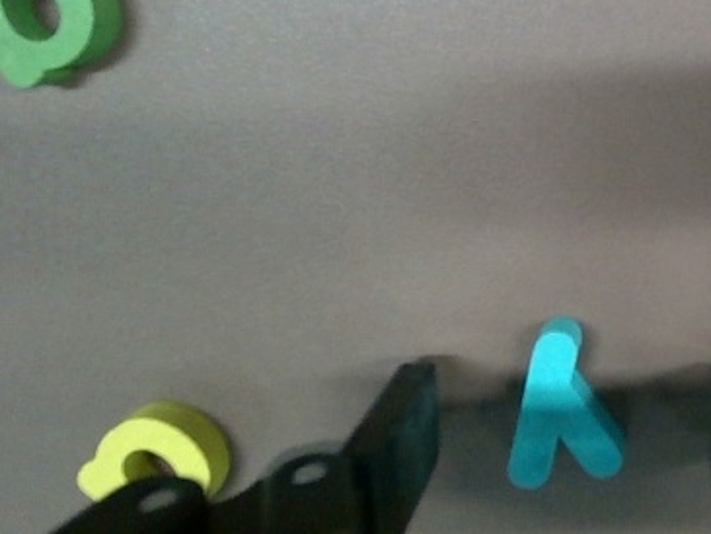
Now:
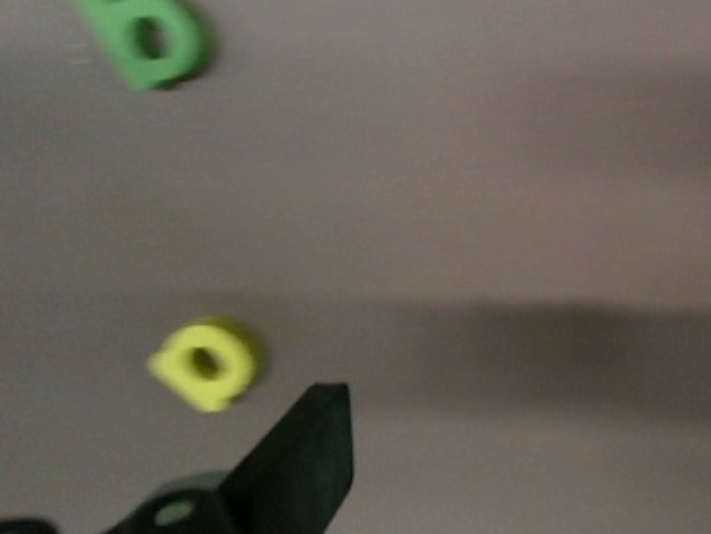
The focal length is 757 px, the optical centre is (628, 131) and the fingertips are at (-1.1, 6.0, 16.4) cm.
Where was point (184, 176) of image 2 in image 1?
[99, 209]
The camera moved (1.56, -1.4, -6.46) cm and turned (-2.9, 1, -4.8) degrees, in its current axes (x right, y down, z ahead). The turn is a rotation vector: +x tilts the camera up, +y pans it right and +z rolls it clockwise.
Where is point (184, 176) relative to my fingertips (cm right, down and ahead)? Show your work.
Same point in image 1: (99, 209)
Lens distortion: small
With the camera's turn undone = (99, 209) rotated by (2.9, -1, 4.8) degrees = (77, 126)
Shift in x = 77 - 184 = -107 px
Pixels from centre = 77 - 628 = -551 px
Depth = (focal length * move right - pixels from centre * move ahead) / shift = (757 * 1.56 - (-551) * (-6.46)) / (-107) = (1180.92 - 3559.46) / (-107) = -2378.54 / (-107) = 22.2 cm
Right of the camera ~ -13.2 cm
Down from the camera ~ 1.3 cm
Offset = (right, down, depth) - fingertips = (-13.2, 1.3, 22.2) - (-1.1, 6.0, 16.4) = (-12.1, -4.7, 5.8) cm
Is that point where the fingertips would close? no
